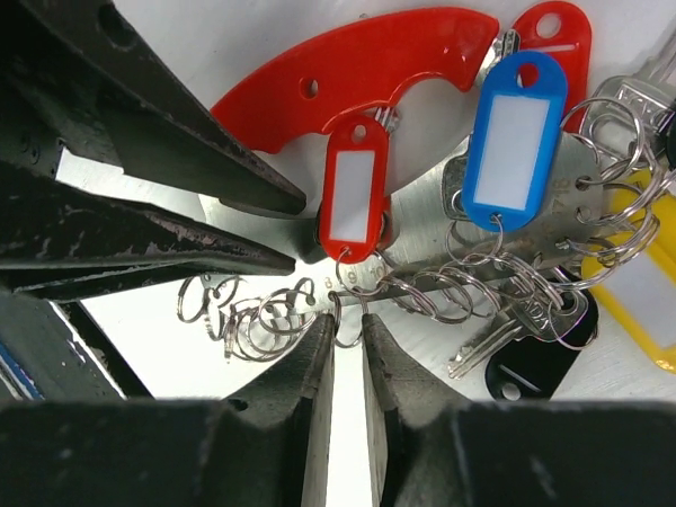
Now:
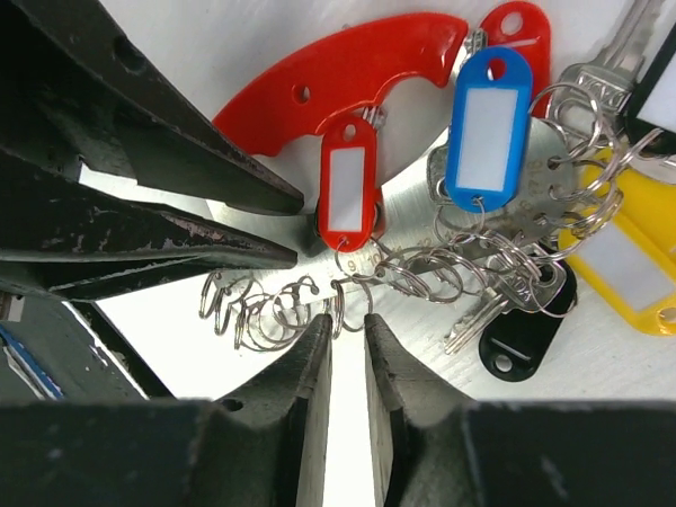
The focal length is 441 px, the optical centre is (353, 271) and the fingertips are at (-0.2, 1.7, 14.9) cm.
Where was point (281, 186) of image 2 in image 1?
[282, 185]
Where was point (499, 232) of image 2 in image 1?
[517, 255]
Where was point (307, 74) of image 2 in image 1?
[316, 67]
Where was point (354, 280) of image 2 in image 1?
[354, 294]
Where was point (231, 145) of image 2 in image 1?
[230, 138]
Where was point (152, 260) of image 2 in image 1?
[134, 265]
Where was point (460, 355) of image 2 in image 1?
[464, 380]
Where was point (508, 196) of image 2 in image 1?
[530, 216]
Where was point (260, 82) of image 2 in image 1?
[265, 72]
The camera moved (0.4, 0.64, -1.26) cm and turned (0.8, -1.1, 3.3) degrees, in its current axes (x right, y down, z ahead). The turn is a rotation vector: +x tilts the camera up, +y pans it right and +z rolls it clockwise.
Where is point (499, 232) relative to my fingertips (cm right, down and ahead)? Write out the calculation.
Same point in image 1: (517, 255)
Lens distortion: small
Corrected for the turn = (517, 255) rotated by (-0.8, 1.1, -3.3) degrees = (526, 251)
Disparity in x = 526 - 499 = 27 px
Pixels from centre = 526 - 353 = 173 px
Depth = (focal length * move right - pixels from centre * move ahead) / disparity = (441 * 0.4 - 173 * (-1.26)) / 27 = (176.4 - (-217.98)) / 27 = 394.38 / 27 = 14.6 cm
Right of the camera = (x - centre x) * depth / focal length = (499 - 353) * 14.6 / 441 = 4.8 cm
Down from the camera = (y - centre y) * depth / focal length = (232 - 271) * 14.6 / 441 = -1.3 cm
Offset = (right, down, depth) - fingertips = (4.8, -1.3, 14.6) - (-0.2, 1.7, 14.9) = (5.0, -3.0, -0.3) cm
Between the fingers? no
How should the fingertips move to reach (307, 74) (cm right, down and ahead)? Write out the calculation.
Same point in image 1: (316, 67)
Lens distortion: small
Corrected for the turn = (316, 67) rotated by (-0.8, 1.1, -3.3) degrees = (313, 77)
Disparity in x = 313 - 307 = 6 px, too small to triangulate
Depth: about 15.2 cm
Right of the camera = (x - centre x) * depth / focal length = (307 - 353) * 15.2 / 441 = -1.6 cm
Down from the camera = (y - centre y) * depth / focal length = (74 - 271) * 15.2 / 441 = -6.8 cm
Offset = (right, down, depth) - fingertips = (-1.6, -6.8, 15.2) - (-0.2, 1.7, 14.9) = (-1.4, -8.5, 0.3) cm
Between the fingers? no
